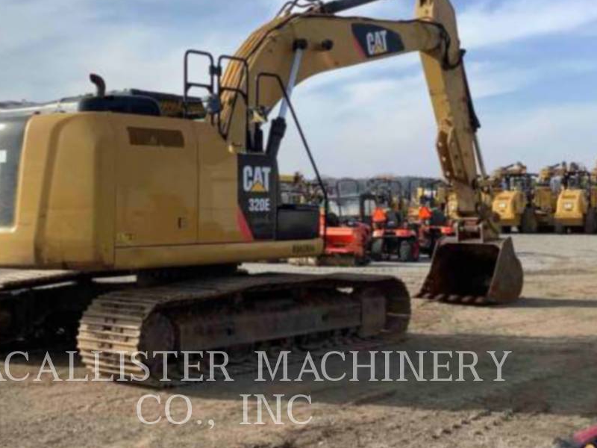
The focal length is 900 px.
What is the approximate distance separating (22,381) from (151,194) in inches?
86.2

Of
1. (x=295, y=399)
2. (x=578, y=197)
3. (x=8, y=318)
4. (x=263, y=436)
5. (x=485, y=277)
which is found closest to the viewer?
(x=263, y=436)

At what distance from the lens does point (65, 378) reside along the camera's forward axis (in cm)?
852

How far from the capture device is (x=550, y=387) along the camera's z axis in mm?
8650

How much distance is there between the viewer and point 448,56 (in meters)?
13.8

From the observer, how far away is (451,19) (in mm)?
13953

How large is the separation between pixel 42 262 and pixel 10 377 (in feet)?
4.99

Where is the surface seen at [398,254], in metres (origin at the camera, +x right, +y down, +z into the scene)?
(2.75, 0.84, 25.30)

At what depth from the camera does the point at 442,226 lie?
26448mm

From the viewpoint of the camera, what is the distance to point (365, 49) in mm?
11582

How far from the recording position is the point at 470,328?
12.3m

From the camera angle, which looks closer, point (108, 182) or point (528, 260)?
point (108, 182)

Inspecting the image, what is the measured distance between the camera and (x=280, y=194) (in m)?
9.94

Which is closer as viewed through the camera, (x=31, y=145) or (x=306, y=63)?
(x=31, y=145)

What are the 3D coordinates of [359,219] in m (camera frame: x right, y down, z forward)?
(1.75, -0.15, 26.42)

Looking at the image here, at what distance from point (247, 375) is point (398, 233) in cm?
1667

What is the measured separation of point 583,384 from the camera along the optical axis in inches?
346

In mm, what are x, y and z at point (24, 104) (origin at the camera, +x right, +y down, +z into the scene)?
(-2716, -1178, 8620)

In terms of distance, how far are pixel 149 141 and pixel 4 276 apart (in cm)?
268

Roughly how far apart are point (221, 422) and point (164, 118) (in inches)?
117

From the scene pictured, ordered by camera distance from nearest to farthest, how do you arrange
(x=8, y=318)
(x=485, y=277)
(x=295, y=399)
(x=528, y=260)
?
1. (x=295, y=399)
2. (x=8, y=318)
3. (x=485, y=277)
4. (x=528, y=260)

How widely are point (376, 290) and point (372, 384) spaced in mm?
2461

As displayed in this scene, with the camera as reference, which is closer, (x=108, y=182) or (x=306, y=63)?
(x=108, y=182)
